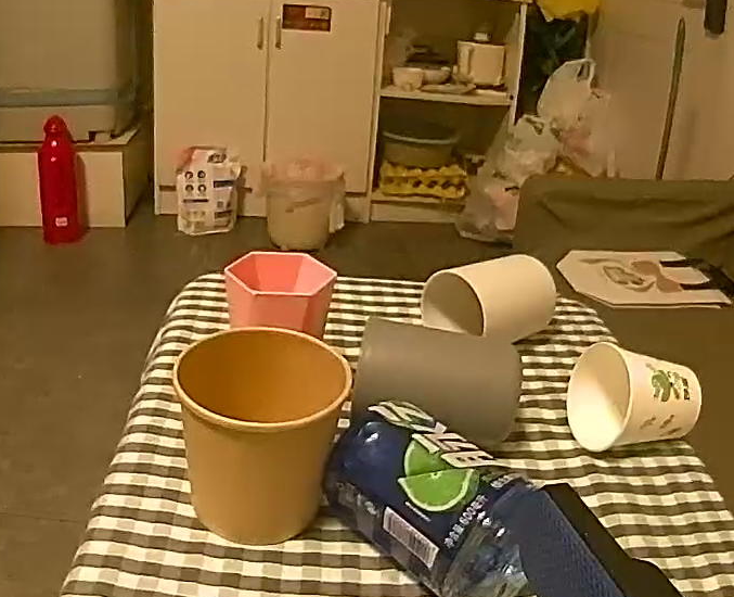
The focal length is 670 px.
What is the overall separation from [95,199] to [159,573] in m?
1.856

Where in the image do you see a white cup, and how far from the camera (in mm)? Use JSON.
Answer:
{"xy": [488, 295], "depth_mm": 499}

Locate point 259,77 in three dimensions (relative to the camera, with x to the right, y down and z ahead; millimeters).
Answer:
(-318, -687, 1977)

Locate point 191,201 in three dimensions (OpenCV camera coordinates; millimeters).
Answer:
(-533, -299, 1977)

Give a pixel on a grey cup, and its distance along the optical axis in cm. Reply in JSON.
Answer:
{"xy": [435, 378], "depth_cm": 40.0}

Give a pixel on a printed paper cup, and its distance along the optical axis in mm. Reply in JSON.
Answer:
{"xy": [634, 395], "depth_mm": 401}

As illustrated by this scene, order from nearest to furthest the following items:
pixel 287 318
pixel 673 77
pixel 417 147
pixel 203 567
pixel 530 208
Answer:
pixel 203 567 → pixel 287 318 → pixel 530 208 → pixel 673 77 → pixel 417 147

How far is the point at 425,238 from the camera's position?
7.047 feet

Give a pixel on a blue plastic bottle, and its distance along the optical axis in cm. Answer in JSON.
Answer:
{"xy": [426, 507], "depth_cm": 29.7}

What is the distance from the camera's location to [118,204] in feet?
6.460

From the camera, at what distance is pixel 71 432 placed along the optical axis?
112.7 cm

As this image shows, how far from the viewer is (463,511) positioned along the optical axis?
28.8 cm

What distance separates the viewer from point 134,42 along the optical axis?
190.1 centimetres

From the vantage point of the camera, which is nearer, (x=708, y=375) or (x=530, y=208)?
(x=708, y=375)

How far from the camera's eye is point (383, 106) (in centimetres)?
223.1

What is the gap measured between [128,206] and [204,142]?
319 mm

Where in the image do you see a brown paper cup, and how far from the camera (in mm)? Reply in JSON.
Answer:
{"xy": [261, 445], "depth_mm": 293}

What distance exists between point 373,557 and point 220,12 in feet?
6.195

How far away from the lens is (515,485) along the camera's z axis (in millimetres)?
297

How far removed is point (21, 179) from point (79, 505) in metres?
1.295

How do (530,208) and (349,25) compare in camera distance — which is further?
(349,25)

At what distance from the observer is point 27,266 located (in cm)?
168.8

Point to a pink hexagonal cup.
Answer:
[279, 290]
